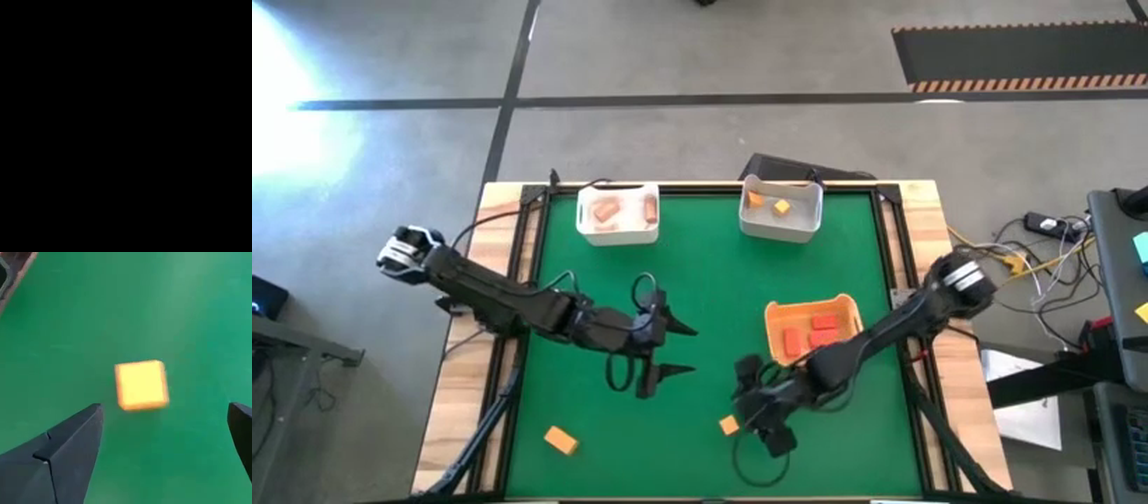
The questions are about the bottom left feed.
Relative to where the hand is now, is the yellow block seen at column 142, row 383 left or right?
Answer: left
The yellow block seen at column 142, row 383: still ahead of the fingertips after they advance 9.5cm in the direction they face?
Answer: no
